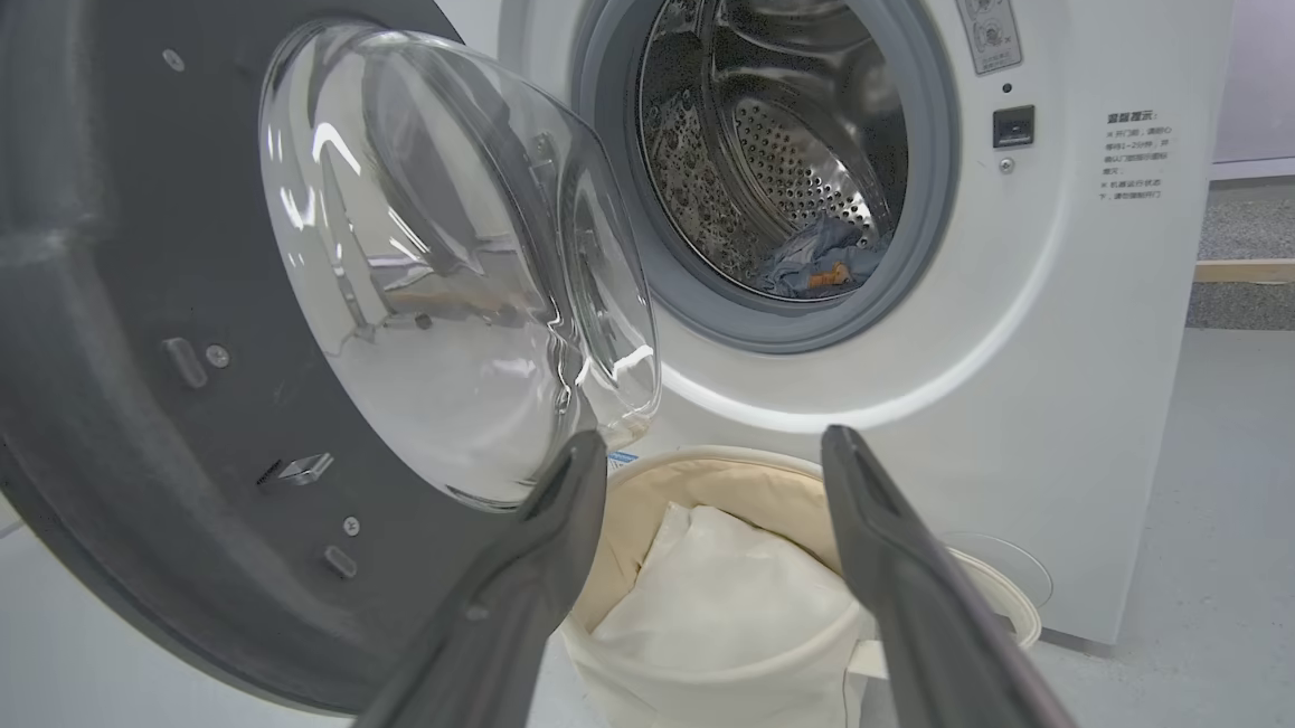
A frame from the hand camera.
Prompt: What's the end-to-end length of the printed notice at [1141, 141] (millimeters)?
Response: 48 millimeters

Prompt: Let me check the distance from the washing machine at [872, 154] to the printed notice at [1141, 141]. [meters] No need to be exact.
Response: 0.49 meters

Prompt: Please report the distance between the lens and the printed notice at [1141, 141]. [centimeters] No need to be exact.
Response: 29 centimeters

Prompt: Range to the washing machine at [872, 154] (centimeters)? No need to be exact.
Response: 75 centimeters

